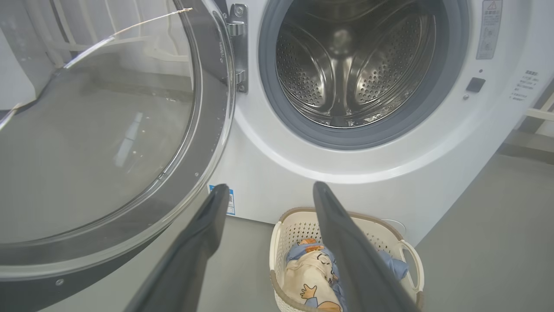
[request] Give the depth of the point at column 349, row 92 relative to the camera.
[reply] roughly 64.5 centimetres
[request] Length of the straight line joining the point at column 437, row 265 and the point at column 349, row 92?
[reply] roughly 53.3 centimetres
[request] In terms of distance from the camera, by what margin does the point at column 299, row 132 exceed the point at column 404, row 298?
[reply] roughly 38.0 centimetres
[request] the depth at the point at column 508, row 182?
[reply] roughly 88.1 centimetres
[request] The point at column 231, row 233 is how far from the camera?
[reply] roughly 58.5 centimetres
[request] which one is more distant the point at column 412, row 98 or the point at column 437, row 265
[reply] the point at column 437, row 265
